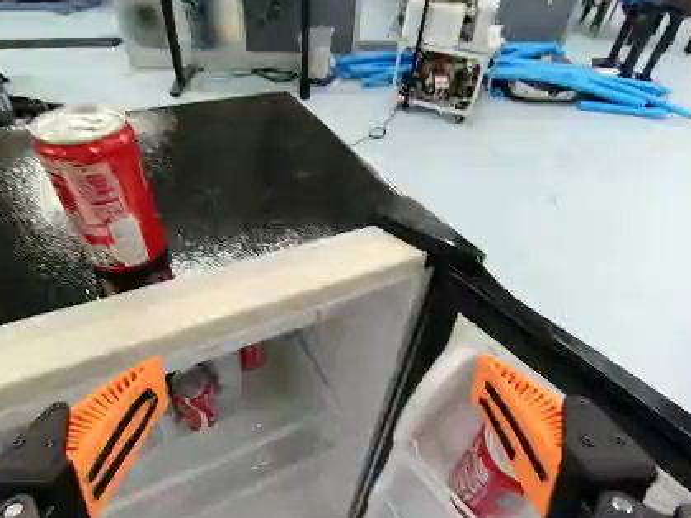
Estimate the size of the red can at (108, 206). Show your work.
Actual span ≈ 11.1 cm
Edge pixels: (72, 107), (131, 270)
Span in pixels = √((131 − 72)² + (270 − 107)²) = 173 px
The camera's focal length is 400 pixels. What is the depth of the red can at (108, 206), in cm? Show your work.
Depth = focal length × actual span / span in pixels = 400 × 11.1 / 173 = 25.7 cm
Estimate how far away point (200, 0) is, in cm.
279.1
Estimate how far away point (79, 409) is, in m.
0.136
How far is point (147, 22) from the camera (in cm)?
293.4
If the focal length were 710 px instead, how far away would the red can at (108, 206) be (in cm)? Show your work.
Depth = focal length × actual span / span in pixels = 710 × 11.1 / 173 = 45.6 cm
